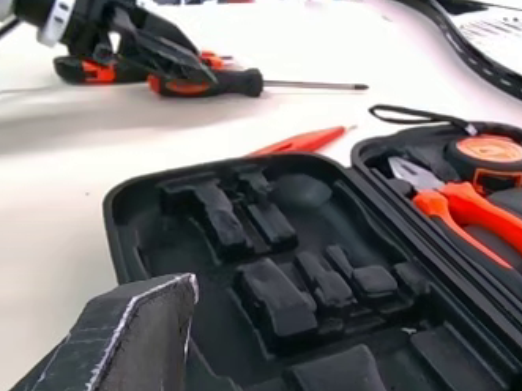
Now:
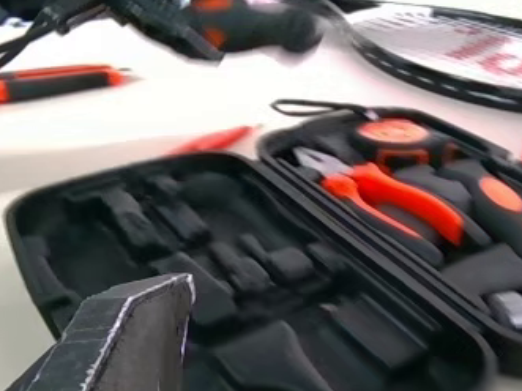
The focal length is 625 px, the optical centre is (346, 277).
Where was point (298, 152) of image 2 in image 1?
[393, 162]
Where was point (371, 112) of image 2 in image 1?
[470, 126]
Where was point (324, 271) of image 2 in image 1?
[408, 294]
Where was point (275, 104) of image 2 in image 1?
[373, 109]
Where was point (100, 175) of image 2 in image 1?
[195, 169]
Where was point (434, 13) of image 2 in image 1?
out of view
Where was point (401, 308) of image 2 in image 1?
[484, 342]
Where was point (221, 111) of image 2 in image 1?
[317, 109]
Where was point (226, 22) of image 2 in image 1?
moved
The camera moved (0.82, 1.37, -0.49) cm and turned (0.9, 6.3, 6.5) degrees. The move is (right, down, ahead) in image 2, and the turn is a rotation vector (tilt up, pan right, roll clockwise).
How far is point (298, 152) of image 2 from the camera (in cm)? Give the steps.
Same point in image 1: (393, 162)
Lens distortion: small
With the camera's turn undone = (393, 162) rotated by (-0.9, -6.3, -6.5) degrees = (312, 172)
Shift in y = 172 - 152 = 20 px
Pixels from centre = 172 - 277 = -105 px
Depth = (focal length * move down - pixels from centre * move ahead) / shift = (625 * 1.37 - (-105) * (-0.49)) / 20 = (856.25 - 51.45) / 20 = 804.8 / 20 = 40.2 cm
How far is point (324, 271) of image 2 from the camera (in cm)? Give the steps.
Same point in image 1: (408, 294)
Lens distortion: small
With the camera's turn undone = (408, 294) rotated by (-0.9, -6.3, -6.5) degrees = (341, 300)
Shift in y = 300 - 271 = 29 px
Pixels from centre = 300 - 277 = 23 px
Depth = (focal length * move down - pixels from centre * move ahead) / shift = (625 * 1.37 - 23 * (-0.49)) / 29 = (856.25 - (-11.27)) / 29 = 867.52 / 29 = 29.9 cm
